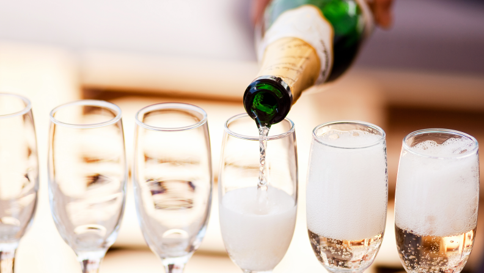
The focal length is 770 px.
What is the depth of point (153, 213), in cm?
46.5
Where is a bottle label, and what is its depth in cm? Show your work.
Pixel: (305, 32)
Endpoints: (275, 19), (332, 51)
Apparent size = √((332 − 275)² + (51 − 19)²) = 65 px
True size ≈ 4.9 cm
Distance from the camera = focal length × true size / apparent size = 770 × 4.9 / 65 = 58.0 cm
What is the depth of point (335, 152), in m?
0.456
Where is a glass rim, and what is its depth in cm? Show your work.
Pixel: (440, 131)
Endpoints: (402, 141), (478, 145)
Apparent size = √((478 − 402)² + (145 − 141)²) = 76 px
True size ≈ 4.6 cm
Distance from the camera = focal length × true size / apparent size = 770 × 4.6 / 76 = 46.6 cm
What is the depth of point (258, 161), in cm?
47.3
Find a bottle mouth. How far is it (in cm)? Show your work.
Pixel: (267, 100)
Endpoints: (254, 119), (282, 79)
Apparent size = √((282 − 254)² + (119 − 79)²) = 49 px
True size ≈ 3.0 cm
Distance from the camera = focal length × true size / apparent size = 770 × 3.0 / 49 = 47.1 cm
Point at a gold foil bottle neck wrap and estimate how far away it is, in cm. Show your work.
Pixel: (291, 64)
Endpoints: (266, 47), (315, 81)
Apparent size = √((315 − 266)² + (81 − 47)²) = 60 px
True size ≈ 4.1 cm
Distance from the camera = focal length × true size / apparent size = 770 × 4.1 / 60 = 52.6 cm
